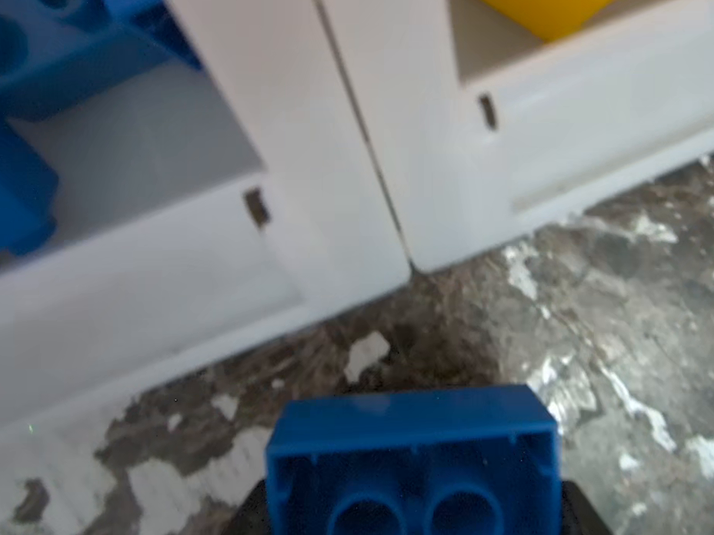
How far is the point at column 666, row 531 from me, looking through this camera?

11.4 cm

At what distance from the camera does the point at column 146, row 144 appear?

10.7 cm

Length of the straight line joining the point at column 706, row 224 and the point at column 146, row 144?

11.8 cm

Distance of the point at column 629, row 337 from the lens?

10.8 cm

